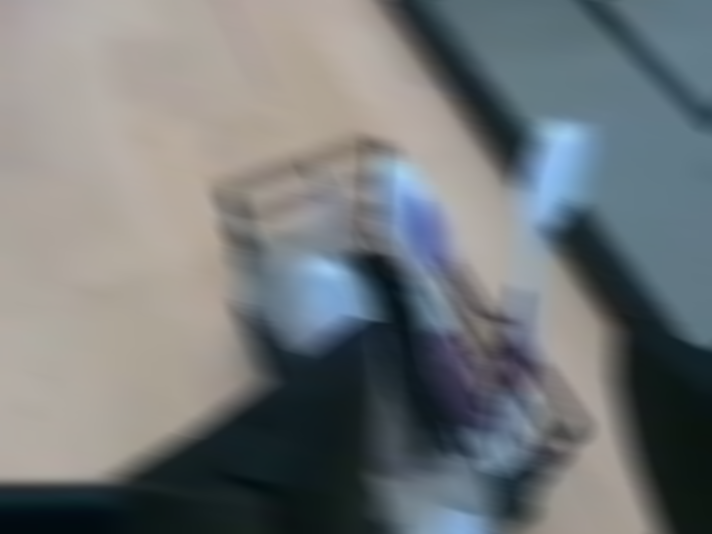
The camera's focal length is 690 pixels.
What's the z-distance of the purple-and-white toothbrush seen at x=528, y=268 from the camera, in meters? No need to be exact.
0.21 meters.
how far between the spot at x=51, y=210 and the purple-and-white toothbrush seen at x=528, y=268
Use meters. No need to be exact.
0.29 meters.
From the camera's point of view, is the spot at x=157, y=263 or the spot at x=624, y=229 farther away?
The spot at x=624, y=229.
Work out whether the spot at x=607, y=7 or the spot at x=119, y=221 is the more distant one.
The spot at x=607, y=7.
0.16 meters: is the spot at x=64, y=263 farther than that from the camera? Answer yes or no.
Yes.
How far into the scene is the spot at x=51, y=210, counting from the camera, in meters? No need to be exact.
0.39 meters.
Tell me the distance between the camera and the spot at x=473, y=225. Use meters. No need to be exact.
0.40 meters.
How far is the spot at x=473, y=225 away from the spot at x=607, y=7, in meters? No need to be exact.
1.78 meters.
